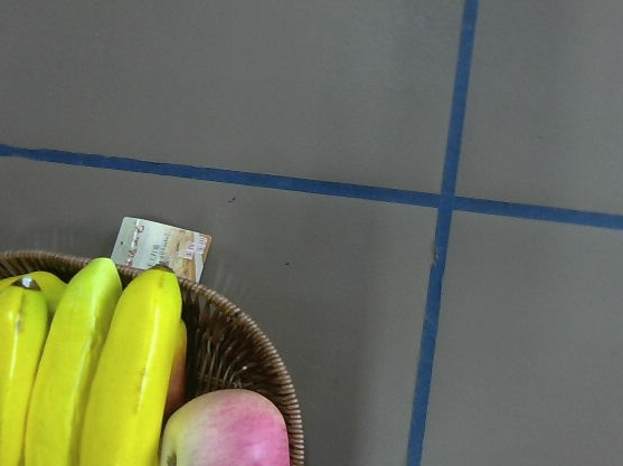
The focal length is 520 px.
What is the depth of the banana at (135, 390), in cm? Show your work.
True size ≈ 4.1 cm
Edge pixels: (92, 385), (165, 394)
Apparent size = √((165 - 92)² + (394 - 385)²) = 74 px
Distance = focal length · true size / apparent size = 520 · 4.1 / 74 = 28.8 cm
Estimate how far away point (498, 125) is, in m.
0.380
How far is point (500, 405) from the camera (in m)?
0.363
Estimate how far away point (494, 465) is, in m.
0.359
